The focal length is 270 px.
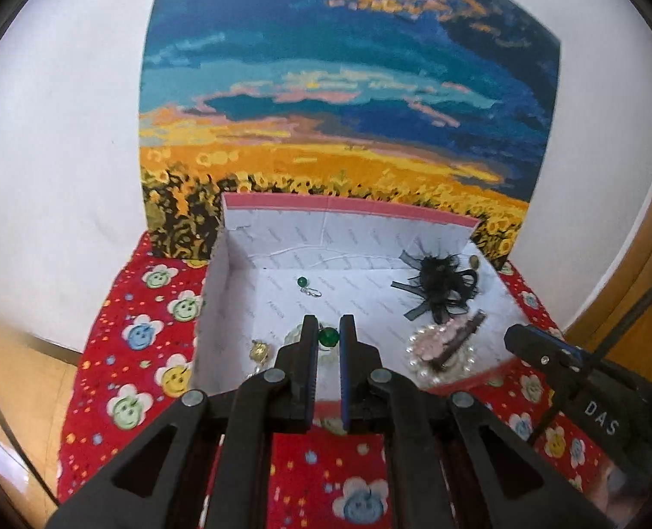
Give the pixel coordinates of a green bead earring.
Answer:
(329, 337)

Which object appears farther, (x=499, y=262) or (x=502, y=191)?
(x=499, y=262)

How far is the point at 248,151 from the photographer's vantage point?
0.219 metres

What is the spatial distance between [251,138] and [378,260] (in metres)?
0.186

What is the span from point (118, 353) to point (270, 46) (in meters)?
0.294

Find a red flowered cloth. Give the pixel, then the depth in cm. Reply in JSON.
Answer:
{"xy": [129, 330], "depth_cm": 18.4}

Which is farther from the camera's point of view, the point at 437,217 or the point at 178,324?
the point at 437,217

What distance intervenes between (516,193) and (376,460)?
34.7cm

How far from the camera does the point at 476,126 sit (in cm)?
22.5

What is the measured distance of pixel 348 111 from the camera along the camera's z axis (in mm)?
210

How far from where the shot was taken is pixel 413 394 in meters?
0.069

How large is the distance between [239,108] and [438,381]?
28.9 centimetres

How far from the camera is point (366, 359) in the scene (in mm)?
90

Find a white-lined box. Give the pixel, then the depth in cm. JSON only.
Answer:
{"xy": [495, 282], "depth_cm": 25.0}

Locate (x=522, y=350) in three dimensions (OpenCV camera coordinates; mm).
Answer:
(118, 53, 121)

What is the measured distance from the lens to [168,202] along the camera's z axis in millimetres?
230

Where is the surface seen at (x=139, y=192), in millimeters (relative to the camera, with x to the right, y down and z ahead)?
(-235, -90, 263)

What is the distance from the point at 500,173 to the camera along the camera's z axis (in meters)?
0.259

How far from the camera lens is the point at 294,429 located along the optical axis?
6.7cm

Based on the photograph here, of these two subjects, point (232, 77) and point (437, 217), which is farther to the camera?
point (437, 217)
